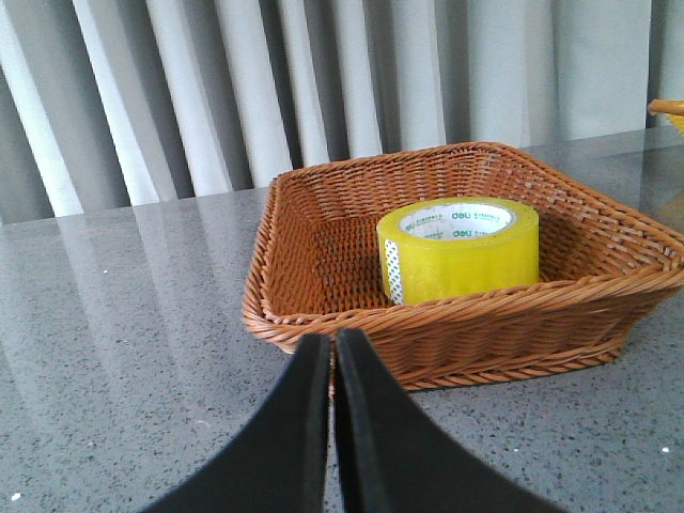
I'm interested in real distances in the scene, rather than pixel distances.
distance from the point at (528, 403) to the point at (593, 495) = 0.06 meters
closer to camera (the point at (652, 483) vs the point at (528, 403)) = the point at (652, 483)
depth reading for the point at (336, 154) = 0.79 meters
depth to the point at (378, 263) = 0.44 meters
